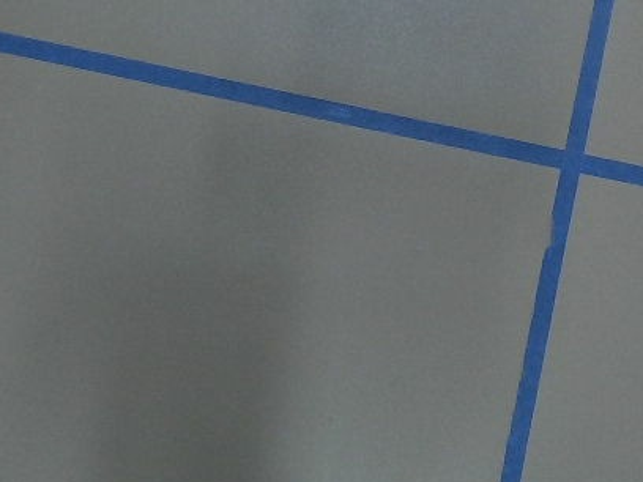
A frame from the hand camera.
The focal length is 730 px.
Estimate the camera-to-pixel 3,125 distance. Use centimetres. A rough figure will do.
37

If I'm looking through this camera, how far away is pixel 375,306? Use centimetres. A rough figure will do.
36

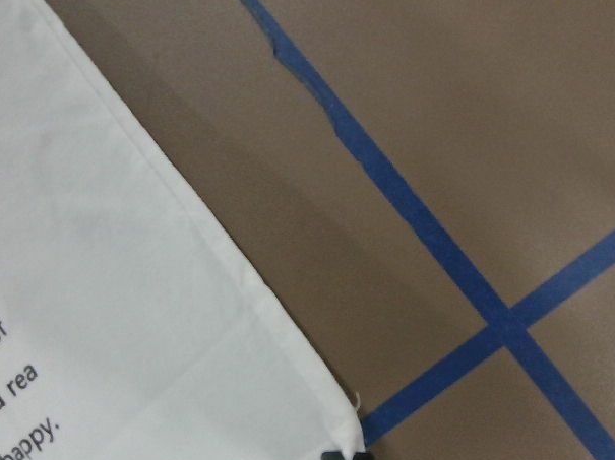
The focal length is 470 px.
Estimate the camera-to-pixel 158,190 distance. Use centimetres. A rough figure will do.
20

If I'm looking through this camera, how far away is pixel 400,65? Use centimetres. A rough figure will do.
19

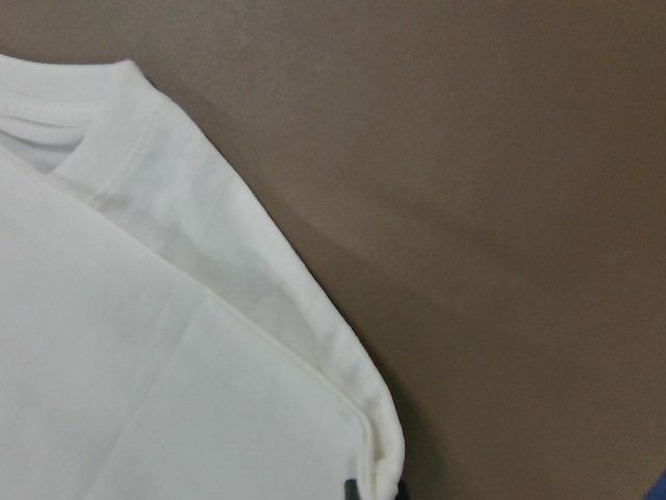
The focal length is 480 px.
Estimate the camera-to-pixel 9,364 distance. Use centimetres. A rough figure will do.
21

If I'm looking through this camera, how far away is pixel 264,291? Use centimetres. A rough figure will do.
19

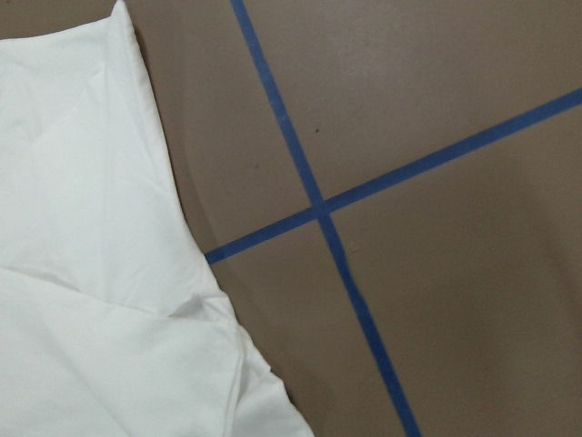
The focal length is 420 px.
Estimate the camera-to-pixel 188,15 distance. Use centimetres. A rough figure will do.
36

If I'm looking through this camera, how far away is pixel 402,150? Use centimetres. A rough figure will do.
30

